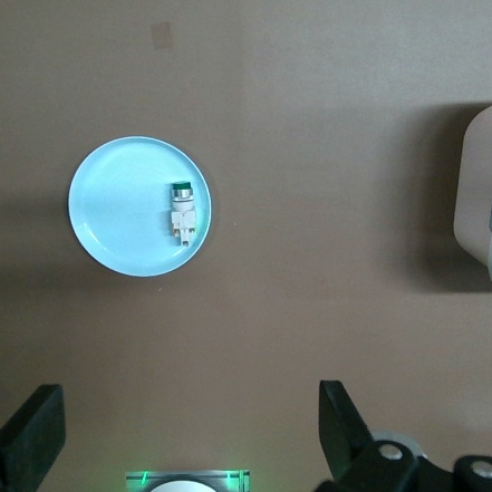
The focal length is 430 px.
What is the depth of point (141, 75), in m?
0.535
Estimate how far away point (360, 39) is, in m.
0.524
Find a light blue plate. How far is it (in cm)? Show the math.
Position in the image: (119, 191)
Endpoints: (68, 206), (210, 206)
Size in pixels = 210 - 68 = 142 px
True size: about 18.5 cm
Distance from the camera = focal length * true size / size in pixels = 430 * 18.5 / 142 = 56.0 cm
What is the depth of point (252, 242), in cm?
58.7
